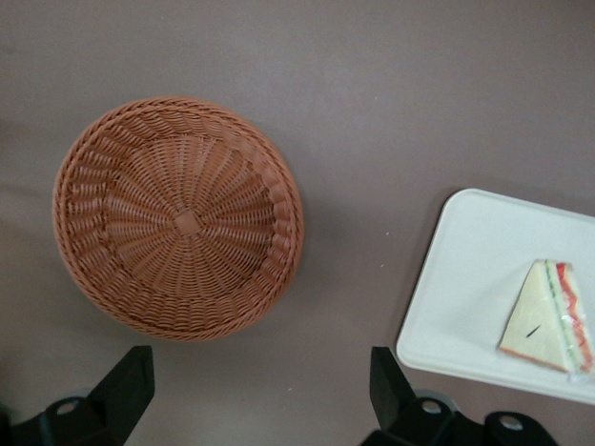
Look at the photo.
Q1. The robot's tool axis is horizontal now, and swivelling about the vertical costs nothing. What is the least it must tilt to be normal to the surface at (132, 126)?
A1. 33°.

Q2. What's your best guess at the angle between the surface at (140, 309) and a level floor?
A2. 64°.

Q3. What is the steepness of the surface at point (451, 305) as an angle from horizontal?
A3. 1°.

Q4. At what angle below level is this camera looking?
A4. 77°.

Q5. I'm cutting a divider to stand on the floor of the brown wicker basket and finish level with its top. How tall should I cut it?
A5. 1.8 inches.

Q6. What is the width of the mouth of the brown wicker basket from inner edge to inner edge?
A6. 10.7 inches.

